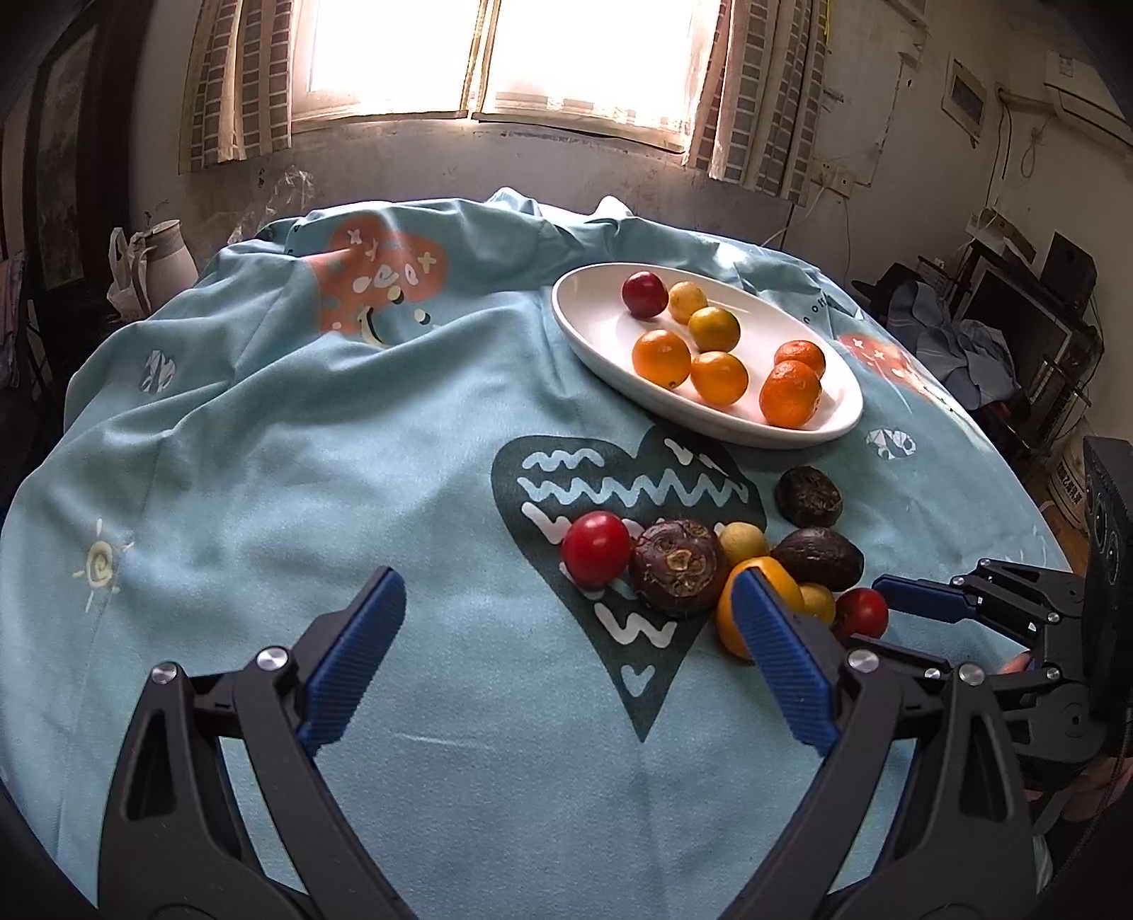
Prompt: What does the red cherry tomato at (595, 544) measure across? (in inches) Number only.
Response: 1.1

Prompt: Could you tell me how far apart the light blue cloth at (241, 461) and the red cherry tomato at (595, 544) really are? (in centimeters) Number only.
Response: 18.3

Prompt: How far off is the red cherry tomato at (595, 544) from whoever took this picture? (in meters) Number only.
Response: 0.166

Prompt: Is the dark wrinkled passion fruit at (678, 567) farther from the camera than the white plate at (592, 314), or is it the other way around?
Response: white plate

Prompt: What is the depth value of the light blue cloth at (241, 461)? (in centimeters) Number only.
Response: 18.0

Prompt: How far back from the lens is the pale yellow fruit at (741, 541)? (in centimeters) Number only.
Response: 17.8

